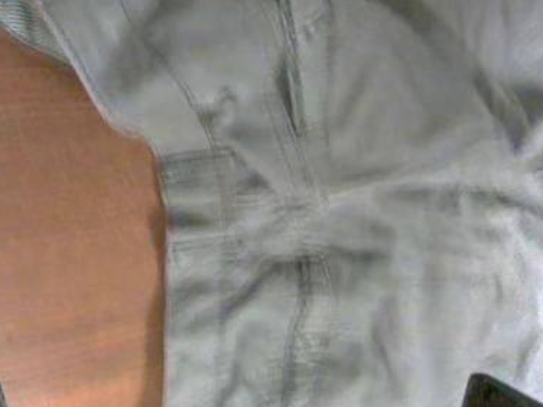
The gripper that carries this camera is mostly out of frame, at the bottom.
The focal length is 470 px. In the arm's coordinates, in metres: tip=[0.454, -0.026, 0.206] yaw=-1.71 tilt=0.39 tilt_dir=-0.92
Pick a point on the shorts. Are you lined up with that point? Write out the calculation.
Shorts: at (381, 222)
Going straight down, the gripper lands at: (142, 227)
Error right in the picture ≈ 0.176 m
Error up in the picture ≈ -0.004 m
Picture right, in the arm's axes = (cos(yaw), sin(yaw)) = (cos(-1.71), sin(-1.71)) = (-0.139, -0.990)
Picture up, in the arm's axes = (-sin(yaw), cos(yaw)) = (0.990, -0.139)
Move = error right × picture right + error up × picture up = 0.176 × (-0.139, -0.990) + (-0.004) × (0.990, -0.139) = (-0.028, -0.174) m
Target = tip + move = (0.454, -0.026) + (-0.028, -0.174) = (0.426, -0.200) m
Distance to move = √((-0.028)² + (-0.174)²) = 0.176 m
Lined up (within 0.02 m)? 0.176 ≥ 0.02, so no
